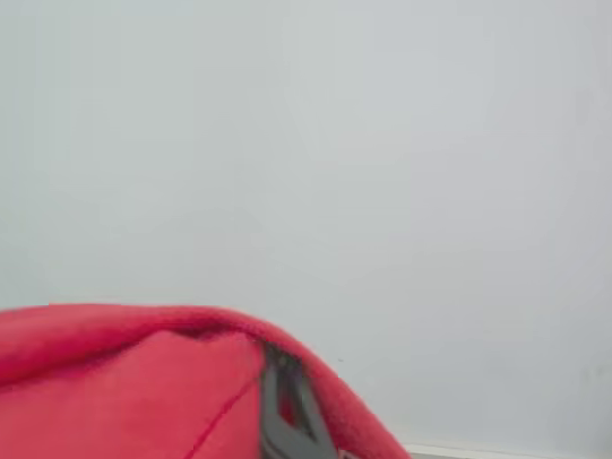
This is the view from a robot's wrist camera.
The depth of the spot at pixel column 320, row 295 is 66.2 cm.
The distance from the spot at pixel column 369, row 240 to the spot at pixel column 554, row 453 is 34.4 cm.
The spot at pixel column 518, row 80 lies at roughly 53.0 cm from the camera.
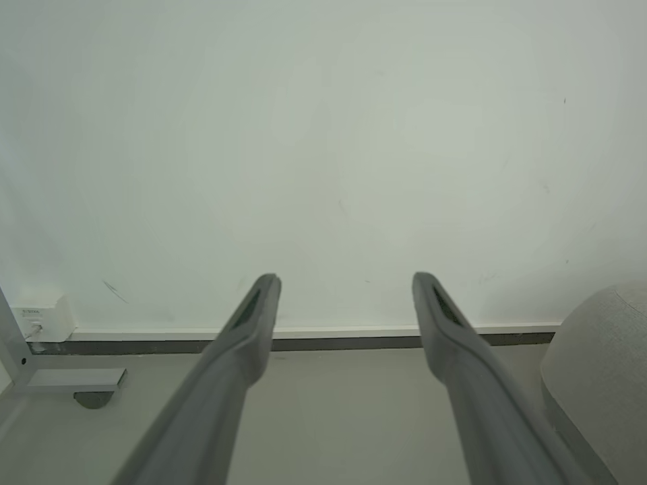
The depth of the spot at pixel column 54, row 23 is 49.5 cm.
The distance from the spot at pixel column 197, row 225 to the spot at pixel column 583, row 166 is 78.5 cm.
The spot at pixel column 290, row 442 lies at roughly 59.0 cm from the camera.
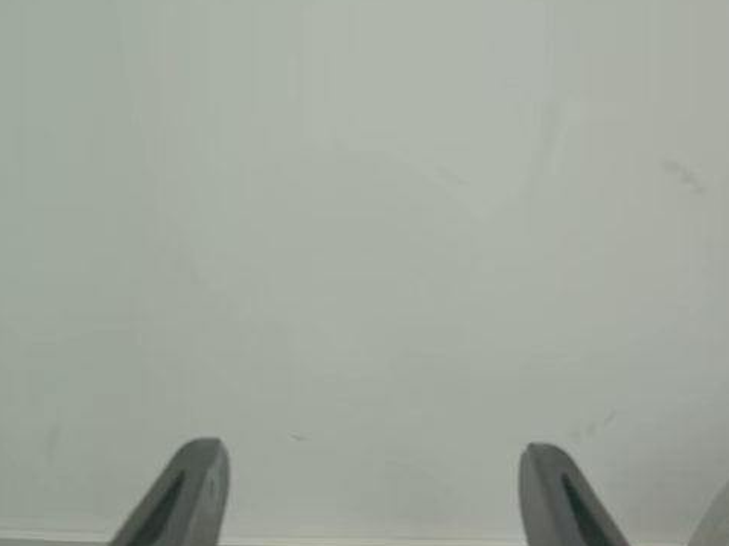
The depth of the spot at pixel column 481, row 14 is 58.6 cm.
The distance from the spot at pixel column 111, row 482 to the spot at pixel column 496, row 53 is 57.4 cm.
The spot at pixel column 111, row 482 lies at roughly 78.5 cm from the camera.
